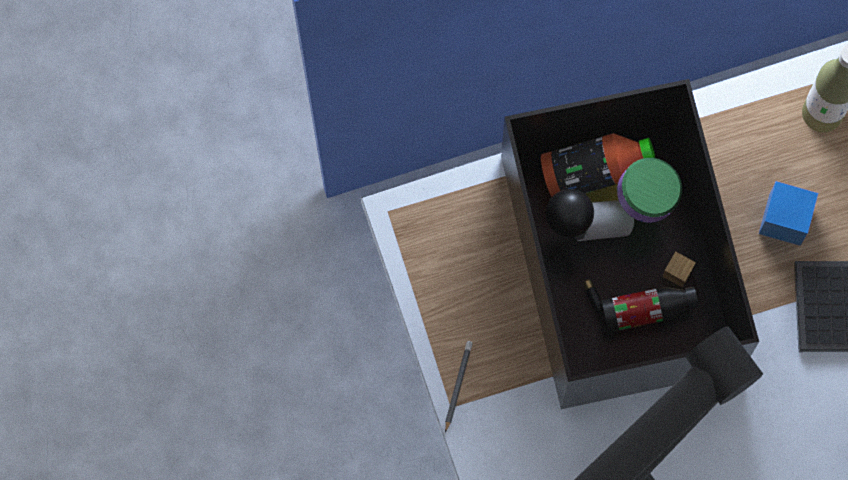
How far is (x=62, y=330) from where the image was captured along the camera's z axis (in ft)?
12.208

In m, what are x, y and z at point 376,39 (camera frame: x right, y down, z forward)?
(-0.071, -0.299, 3.164)

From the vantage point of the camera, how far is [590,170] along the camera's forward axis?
2.939 metres

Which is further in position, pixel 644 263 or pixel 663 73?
pixel 663 73

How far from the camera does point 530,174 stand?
10.000 ft

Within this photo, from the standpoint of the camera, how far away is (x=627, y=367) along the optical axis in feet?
9.166

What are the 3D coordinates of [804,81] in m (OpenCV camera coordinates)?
(0.554, -0.231, 3.089)

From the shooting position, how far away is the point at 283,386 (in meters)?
3.689

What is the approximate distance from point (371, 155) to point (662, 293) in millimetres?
857

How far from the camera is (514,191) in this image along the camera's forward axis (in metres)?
2.969

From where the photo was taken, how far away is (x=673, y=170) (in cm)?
291.8

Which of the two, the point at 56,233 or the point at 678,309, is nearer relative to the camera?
the point at 678,309

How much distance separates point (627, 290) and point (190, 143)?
111.3 cm

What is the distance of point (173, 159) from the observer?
381.1 cm

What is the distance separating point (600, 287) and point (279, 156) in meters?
0.983

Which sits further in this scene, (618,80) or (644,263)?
(618,80)

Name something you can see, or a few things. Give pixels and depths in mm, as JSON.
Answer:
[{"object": "block", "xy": [788, 213], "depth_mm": 2966}]

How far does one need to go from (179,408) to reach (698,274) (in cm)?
108.5
